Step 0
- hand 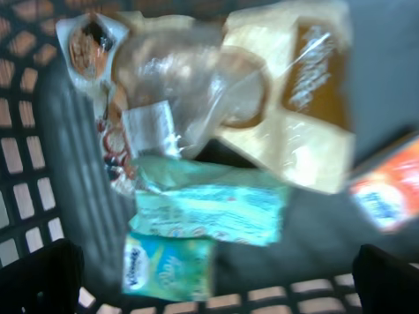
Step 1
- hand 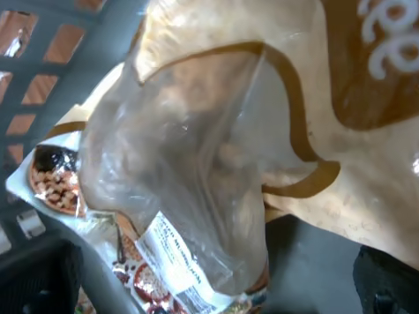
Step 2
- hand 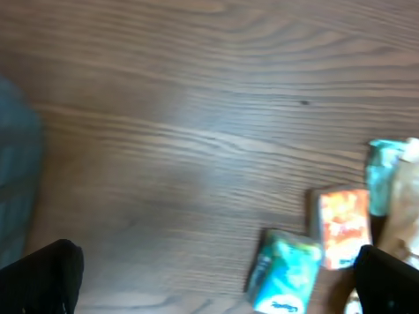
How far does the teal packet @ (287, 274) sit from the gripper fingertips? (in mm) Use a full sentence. The teal packet @ (287, 274) lies roughly 188 millimetres from the fingertips.
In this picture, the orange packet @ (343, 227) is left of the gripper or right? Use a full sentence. To grasp the orange packet @ (343, 227), the jaws have to slide right.
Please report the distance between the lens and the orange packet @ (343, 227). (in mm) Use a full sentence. Along the camera's viewing axis, the orange packet @ (343, 227) is 272 millimetres out.
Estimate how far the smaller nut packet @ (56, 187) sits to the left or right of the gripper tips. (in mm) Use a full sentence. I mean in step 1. Taken left-right from the claw, the smaller nut packet @ (56, 187) is located 85 millimetres to the left.
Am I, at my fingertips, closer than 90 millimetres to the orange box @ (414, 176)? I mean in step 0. Nope
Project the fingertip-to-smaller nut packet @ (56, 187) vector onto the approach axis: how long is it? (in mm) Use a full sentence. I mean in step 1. The fingertips would draw level with the smaller nut packet @ (56, 187) after a forward move of 58 millimetres.
